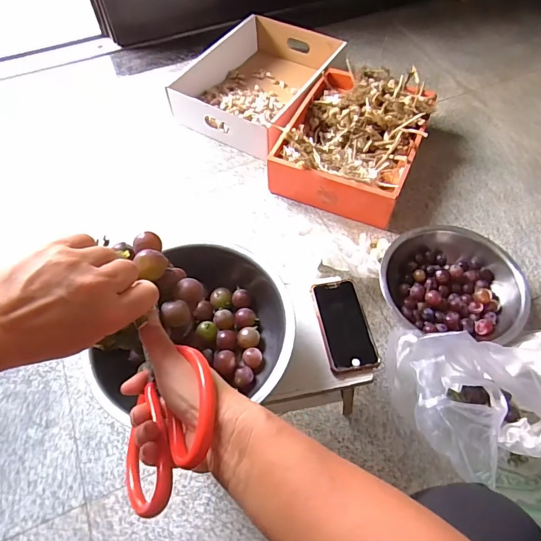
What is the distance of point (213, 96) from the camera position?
116.2 cm

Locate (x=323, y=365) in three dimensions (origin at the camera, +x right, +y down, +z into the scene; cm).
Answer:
(7.3, 13.0, 55.9)

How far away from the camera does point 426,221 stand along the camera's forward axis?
3.082 ft

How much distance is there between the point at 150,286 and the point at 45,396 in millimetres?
599

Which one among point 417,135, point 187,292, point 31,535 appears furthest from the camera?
point 417,135

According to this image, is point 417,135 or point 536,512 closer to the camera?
point 536,512

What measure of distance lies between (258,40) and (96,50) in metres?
0.530

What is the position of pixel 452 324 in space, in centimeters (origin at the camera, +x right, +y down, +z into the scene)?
(34.0, 10.1, 76.3)

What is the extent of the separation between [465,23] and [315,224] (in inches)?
42.76

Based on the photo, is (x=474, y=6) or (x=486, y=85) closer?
(x=486, y=85)

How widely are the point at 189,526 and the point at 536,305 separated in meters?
0.763

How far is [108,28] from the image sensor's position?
1.297m

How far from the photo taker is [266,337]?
22.72 inches

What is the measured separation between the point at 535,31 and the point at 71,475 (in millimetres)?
1846

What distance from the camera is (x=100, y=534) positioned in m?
0.632

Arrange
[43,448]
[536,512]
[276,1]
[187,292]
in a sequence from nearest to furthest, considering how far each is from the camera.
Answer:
[187,292], [536,512], [43,448], [276,1]

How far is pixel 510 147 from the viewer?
1.054 m

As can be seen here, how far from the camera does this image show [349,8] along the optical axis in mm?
1387

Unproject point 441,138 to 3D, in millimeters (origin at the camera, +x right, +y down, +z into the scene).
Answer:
(464, -357, 1106)

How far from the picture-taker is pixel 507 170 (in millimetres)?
1016

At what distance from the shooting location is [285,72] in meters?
1.251

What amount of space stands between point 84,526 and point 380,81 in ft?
3.572

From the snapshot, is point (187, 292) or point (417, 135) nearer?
point (187, 292)
